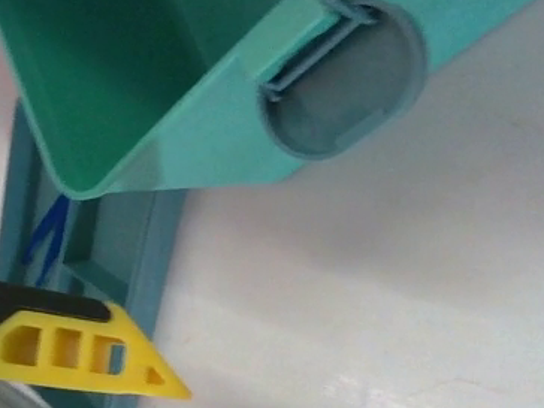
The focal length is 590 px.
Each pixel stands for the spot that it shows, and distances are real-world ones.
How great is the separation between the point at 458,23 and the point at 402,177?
0.073 metres

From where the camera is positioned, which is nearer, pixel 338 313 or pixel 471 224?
pixel 471 224

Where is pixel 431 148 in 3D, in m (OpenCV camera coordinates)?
(0.067, -0.023, 0.264)

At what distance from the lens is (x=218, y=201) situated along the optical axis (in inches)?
13.16

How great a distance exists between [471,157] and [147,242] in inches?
6.87

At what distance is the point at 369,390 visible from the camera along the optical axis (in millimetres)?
282

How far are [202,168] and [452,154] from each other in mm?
106

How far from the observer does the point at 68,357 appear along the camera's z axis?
16.1 centimetres

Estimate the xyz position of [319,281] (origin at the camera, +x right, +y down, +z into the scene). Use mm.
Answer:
(23, 39, 298)

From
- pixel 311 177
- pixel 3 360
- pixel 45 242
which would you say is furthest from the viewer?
pixel 45 242

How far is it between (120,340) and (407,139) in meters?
0.161

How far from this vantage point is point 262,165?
26.3 centimetres

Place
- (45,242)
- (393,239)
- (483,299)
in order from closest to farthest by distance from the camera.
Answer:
(483,299) < (393,239) < (45,242)

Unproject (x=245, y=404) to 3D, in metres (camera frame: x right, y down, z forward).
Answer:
(-0.015, 0.114, 0.327)

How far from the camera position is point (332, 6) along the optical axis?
151 mm

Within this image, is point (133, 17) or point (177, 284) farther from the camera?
point (177, 284)

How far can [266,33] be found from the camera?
158 mm

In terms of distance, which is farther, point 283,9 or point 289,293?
point 289,293

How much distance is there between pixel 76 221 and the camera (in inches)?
15.06

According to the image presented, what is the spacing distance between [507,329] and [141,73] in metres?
0.199

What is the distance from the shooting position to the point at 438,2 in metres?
0.195

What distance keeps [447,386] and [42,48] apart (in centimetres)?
22.7

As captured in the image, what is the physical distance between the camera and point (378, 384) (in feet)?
0.918
